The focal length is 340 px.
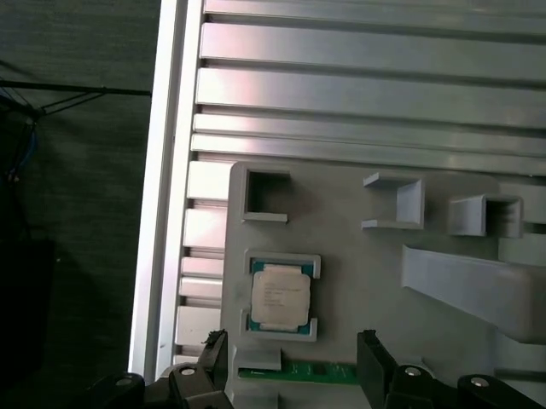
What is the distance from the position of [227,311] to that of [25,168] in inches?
47.68

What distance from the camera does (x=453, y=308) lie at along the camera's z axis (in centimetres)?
26.7

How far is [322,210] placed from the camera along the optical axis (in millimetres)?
271

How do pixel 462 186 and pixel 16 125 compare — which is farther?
pixel 16 125

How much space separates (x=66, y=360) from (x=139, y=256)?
3.586 feet

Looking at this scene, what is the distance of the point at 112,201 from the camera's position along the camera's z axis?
112.8 cm

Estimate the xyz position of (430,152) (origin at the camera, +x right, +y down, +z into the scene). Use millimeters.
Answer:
(131, -45, 278)

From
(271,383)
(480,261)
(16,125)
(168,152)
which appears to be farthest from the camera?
(16,125)

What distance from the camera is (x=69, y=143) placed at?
1.148 m

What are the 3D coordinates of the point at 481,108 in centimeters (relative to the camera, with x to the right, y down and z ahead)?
(17.5, -8.3, 27.9)

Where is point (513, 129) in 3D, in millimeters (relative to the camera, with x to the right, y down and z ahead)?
(201, -66, 278)

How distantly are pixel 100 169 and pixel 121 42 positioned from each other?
1.494 ft

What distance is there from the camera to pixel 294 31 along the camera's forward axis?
285mm

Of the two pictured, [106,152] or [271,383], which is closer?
[271,383]

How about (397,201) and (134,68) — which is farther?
(134,68)

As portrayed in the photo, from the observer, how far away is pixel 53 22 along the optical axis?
1.183 m

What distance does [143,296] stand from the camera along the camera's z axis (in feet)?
0.907

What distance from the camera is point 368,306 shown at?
0.267m

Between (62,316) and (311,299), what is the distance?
1.136m

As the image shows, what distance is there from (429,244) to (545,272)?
139 mm

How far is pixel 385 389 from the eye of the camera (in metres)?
0.109

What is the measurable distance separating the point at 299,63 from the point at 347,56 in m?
0.040

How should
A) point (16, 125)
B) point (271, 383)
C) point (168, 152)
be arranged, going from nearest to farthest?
point (271, 383), point (168, 152), point (16, 125)
